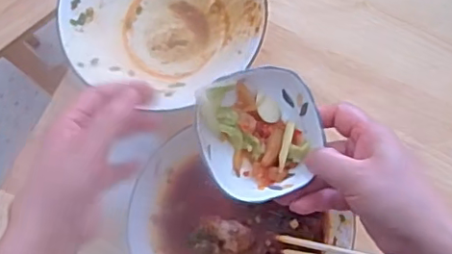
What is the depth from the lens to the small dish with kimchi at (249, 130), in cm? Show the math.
Opposite edges: (261, 66), (261, 203)
True size parallel to the image plane ≈ 9.8 cm
Size in pixels = 203 - 66 = 137 px
Focal length ≈ 570 px
Distance from the camera = focal length * true size / size in pixels = 570 * 9.8 / 137 = 40.8 cm
